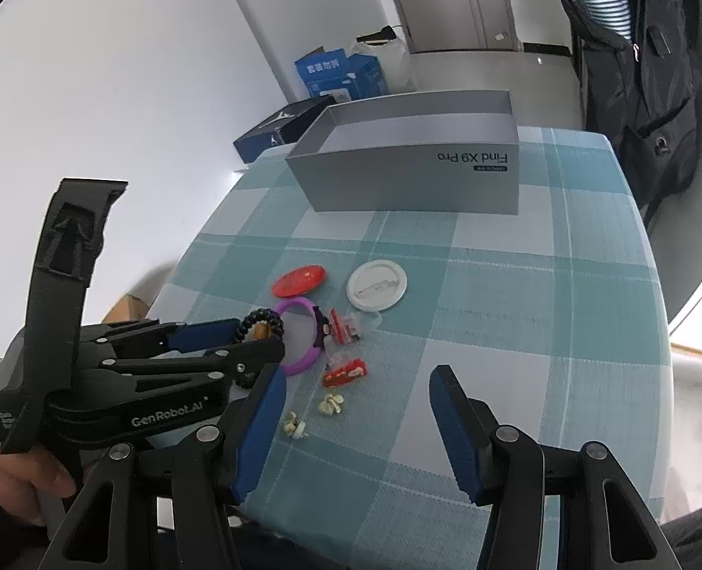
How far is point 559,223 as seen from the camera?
7.69 inches

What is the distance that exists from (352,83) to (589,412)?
1.405 m

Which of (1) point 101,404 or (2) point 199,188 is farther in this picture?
(2) point 199,188

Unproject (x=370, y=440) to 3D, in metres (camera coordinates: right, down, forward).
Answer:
(0.011, 0.086, 0.161)

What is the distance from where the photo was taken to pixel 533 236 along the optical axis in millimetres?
198

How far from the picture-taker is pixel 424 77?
5.089 feet

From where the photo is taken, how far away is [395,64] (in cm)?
128.2

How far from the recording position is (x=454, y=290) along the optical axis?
0.198m

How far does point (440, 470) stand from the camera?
0.138 metres

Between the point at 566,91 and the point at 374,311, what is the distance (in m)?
1.677

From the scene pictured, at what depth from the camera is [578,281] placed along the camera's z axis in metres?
0.166

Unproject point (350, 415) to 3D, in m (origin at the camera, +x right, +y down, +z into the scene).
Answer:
(-0.001, 0.075, 0.174)

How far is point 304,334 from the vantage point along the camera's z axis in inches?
8.59

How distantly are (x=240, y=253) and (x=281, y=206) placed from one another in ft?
0.217

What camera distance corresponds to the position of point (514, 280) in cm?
18.5

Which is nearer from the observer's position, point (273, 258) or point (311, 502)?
point (311, 502)

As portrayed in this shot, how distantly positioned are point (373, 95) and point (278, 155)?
1126 mm

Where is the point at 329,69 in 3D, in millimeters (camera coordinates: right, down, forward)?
(-102, -935, 1154)

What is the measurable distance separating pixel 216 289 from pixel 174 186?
87.3 cm

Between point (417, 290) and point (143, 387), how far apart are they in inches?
6.68

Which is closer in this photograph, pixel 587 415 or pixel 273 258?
pixel 587 415

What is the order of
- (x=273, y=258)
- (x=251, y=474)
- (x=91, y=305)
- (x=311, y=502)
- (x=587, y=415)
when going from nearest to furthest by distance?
(x=251, y=474) < (x=587, y=415) < (x=311, y=502) < (x=273, y=258) < (x=91, y=305)

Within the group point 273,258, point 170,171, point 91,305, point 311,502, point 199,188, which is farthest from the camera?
point 199,188
